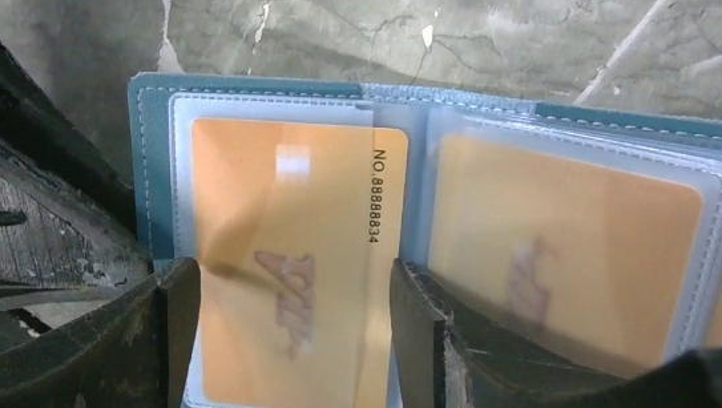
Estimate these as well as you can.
Which one is deeper in the image, the spot at column 571, row 56 or the spot at column 79, row 372? Format: JSON
Answer:
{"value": "spot at column 571, row 56"}
What is the distance between the camera and the spot at column 335, row 84 in cm? No need to be exact. Format: JSON
Answer:
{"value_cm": 14}
Camera distance of the spot at column 380, row 31 in cm? No need to be exact. Format: JSON
Answer:
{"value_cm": 14}
